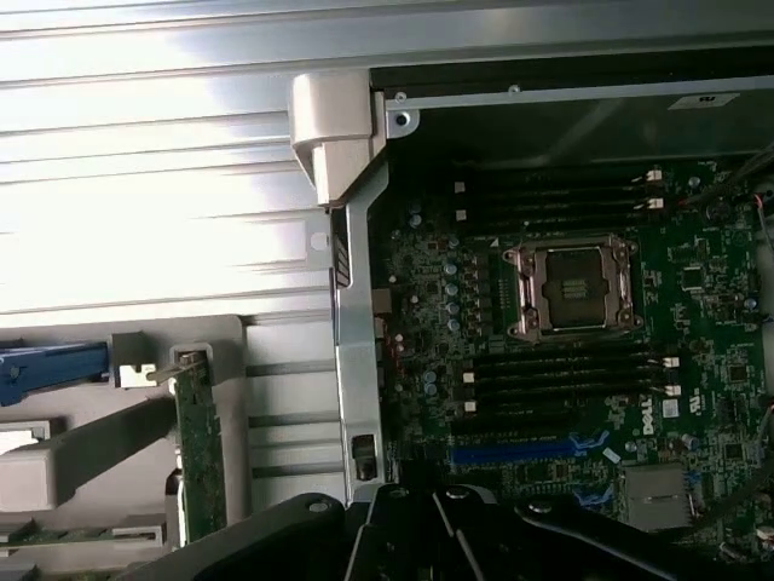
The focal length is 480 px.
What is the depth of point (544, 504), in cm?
10.0
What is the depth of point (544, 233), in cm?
35.7
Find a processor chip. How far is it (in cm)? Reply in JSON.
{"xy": [573, 283], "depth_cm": 35.5}
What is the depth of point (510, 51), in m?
0.366
